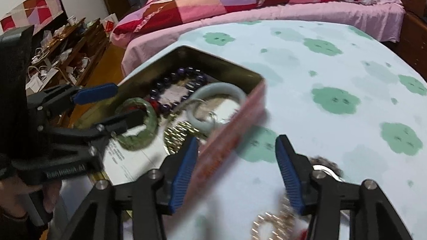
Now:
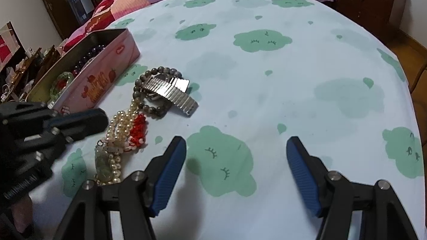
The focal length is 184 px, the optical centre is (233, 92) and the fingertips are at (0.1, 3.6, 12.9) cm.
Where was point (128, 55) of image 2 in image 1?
[256, 111]
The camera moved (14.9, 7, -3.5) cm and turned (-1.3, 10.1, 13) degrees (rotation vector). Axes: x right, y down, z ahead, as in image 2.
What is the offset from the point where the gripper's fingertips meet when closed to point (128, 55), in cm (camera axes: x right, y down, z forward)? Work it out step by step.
Match in image 1: (256, 111)
Lens distortion: too large to triangulate
Estimated depth ~ 23.4 cm
Right of the camera ~ -15.4 cm
Down from the camera ~ -5.4 cm
Offset = (right, down, depth) - fingertips = (-15.4, -5.4, 23.4) - (0.1, 3.6, 12.9) = (-15.5, -9.0, 10.5) cm
Is that point where the fingertips would close? no
